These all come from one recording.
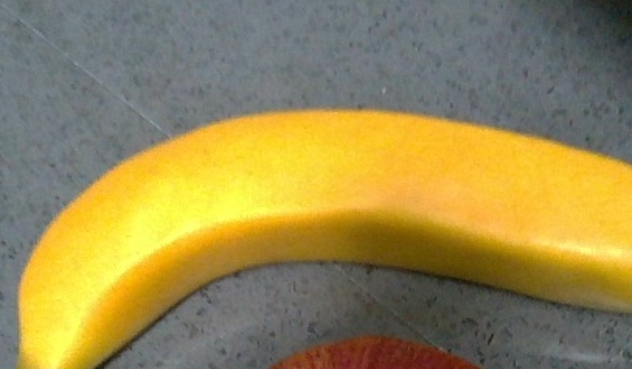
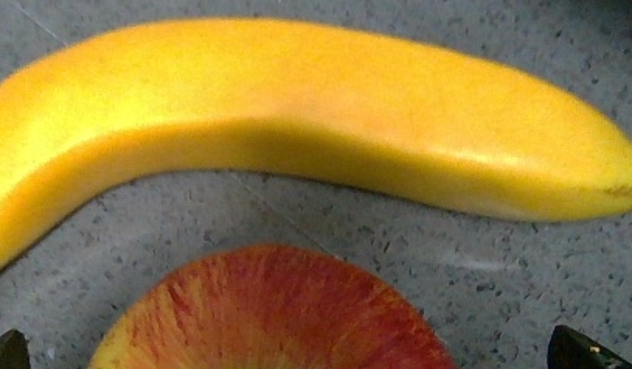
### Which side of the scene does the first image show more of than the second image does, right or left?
left

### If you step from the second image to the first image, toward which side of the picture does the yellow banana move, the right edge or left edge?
right edge

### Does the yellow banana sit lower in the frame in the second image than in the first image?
no

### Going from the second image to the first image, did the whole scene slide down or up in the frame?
down

